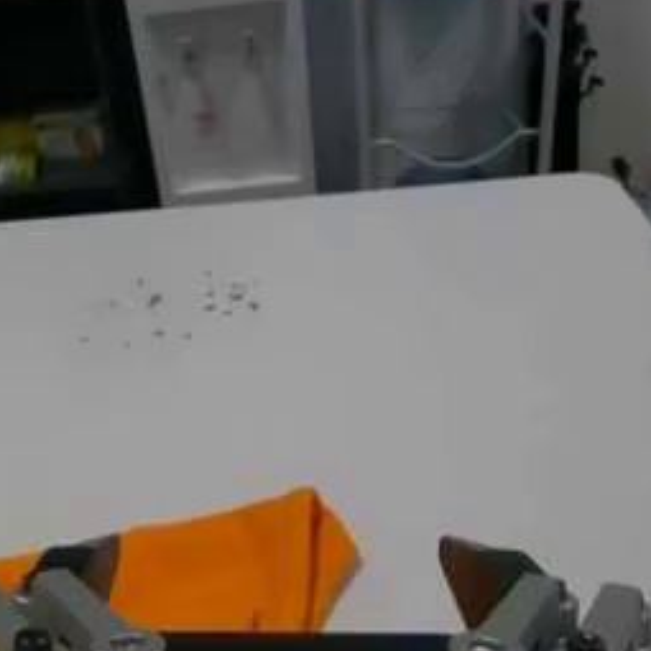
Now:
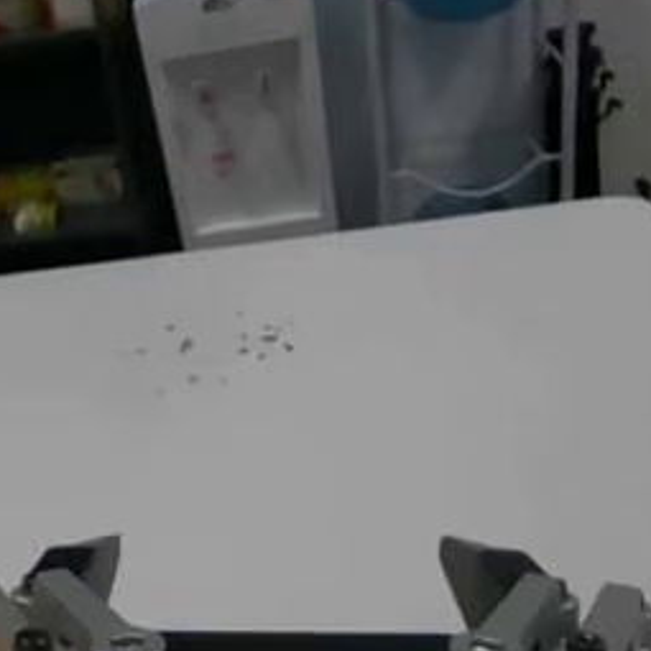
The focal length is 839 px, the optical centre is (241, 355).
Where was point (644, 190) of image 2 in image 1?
[620, 169]
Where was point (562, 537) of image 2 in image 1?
[503, 493]
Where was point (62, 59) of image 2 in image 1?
[46, 8]
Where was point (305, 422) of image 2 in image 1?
[268, 378]
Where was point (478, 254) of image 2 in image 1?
[446, 223]
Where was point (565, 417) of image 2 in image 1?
[515, 382]
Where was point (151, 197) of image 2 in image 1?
[131, 156]
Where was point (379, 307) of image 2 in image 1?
[346, 271]
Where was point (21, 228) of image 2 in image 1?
[0, 179]
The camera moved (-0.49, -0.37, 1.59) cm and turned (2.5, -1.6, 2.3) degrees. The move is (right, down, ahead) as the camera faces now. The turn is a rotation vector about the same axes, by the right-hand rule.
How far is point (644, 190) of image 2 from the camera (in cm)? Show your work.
Match in image 1: (620, 169)
Lens distortion: small
With the camera's turn undone = (620, 169) rotated by (-2.5, 1.6, -2.3) degrees = (638, 189)
Parallax in x = 638 − 644 = -6 px, too small to triangulate
Depth by eye ≈ 170.2 cm
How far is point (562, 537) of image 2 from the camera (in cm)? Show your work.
Match in image 1: (503, 493)
Lens distortion: small
With the camera's turn undone = (503, 493) rotated by (-2.5, 1.6, -2.3) degrees = (537, 521)
Parallax in x = 537 − 562 = -25 px
Pixels from centre = 537 − 241 = 296 px
Depth = (focal length × move right − pixels from centre × move ahead) / parallax = (839 × (-0.49) − 296 × 1.59) / (-25) = (-411.11 − 470.64) / (-25) = -881.75 / (-25) = 35.3 cm
